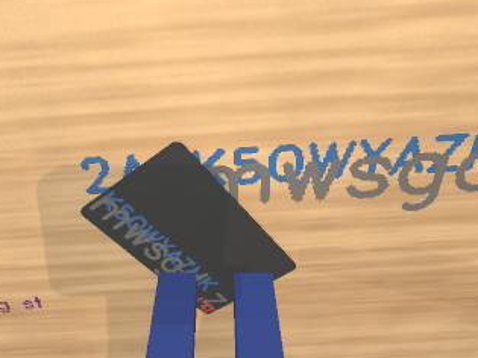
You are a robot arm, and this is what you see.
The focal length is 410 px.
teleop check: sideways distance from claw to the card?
Left: 1.3 cm.

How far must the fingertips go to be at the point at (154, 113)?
6.6 cm.

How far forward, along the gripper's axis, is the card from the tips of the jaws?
3.0 cm.

